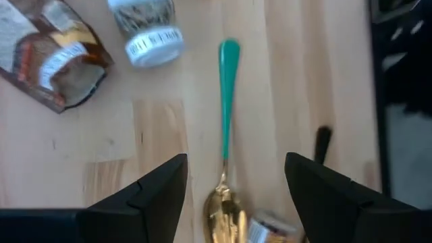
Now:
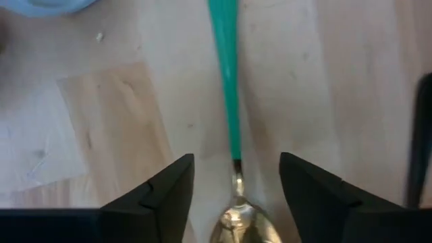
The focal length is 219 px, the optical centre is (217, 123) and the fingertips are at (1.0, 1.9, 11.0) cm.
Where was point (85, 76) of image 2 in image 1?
[148, 100]
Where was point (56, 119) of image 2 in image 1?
[125, 122]
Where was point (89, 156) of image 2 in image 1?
[140, 147]
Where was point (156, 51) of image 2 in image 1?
[190, 94]
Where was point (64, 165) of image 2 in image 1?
[123, 151]
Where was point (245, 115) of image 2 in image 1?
[232, 135]
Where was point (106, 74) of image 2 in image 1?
[160, 101]
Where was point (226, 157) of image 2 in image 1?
[218, 158]
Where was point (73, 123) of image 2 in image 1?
[135, 126]
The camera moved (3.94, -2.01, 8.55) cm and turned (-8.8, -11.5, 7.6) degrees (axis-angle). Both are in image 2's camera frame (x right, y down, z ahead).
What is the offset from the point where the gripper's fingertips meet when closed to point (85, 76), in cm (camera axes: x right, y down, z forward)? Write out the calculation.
In image 1: (148, 100)
Lens distortion: small
Corrected for the turn = (148, 100) rotated by (8.8, 11.5, -7.6) degrees = (188, 73)
Shift in x = 188 - 85 = 103 px
Pixels from centre = 188 - 217 = -29 px
Depth = (focal length * move right - pixels from centre * move ahead) / shift = (219 * 3.94 - (-29) * 8.55) / 103 = (862.86 - (-247.95)) / 103 = 1110.81 / 103 = 10.8 cm
Right of the camera = (x - centre x) * depth / focal length = (85 - 217) * 10.8 / 219 = -6.5 cm
Down from the camera = (y - centre y) * depth / focal length = (76 - 123) * 10.8 / 219 = -2.3 cm
Offset = (right, down, depth) - fingertips = (-6.5, -2.3, 10.8) - (1.0, 1.9, 11.0) = (-7.5, -4.2, -0.2) cm
Between the fingers? no
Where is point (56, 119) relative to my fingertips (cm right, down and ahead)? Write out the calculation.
In image 1: (125, 122)
Lens distortion: small
Corrected for the turn = (125, 122) rotated by (8.8, 11.5, -7.6) degrees = (171, 98)
Shift in x = 171 - 56 = 115 px
Pixels from centre = 171 - 217 = -46 px
Depth = (focal length * move right - pixels from centre * move ahead) / shift = (219 * 3.94 - (-46) * 8.55) / 115 = (862.86 - (-393.3)) / 115 = 1256.16 / 115 = 10.9 cm
Right of the camera = (x - centre x) * depth / focal length = (56 - 217) * 10.9 / 219 = -8.0 cm
Down from the camera = (y - centre y) * depth / focal length = (119 - 123) * 10.9 / 219 = -0.2 cm
Offset = (right, down, depth) - fingertips = (-8.0, -0.2, 10.9) - (1.0, 1.9, 11.0) = (-9.0, -2.1, -0.1) cm
Between the fingers? no
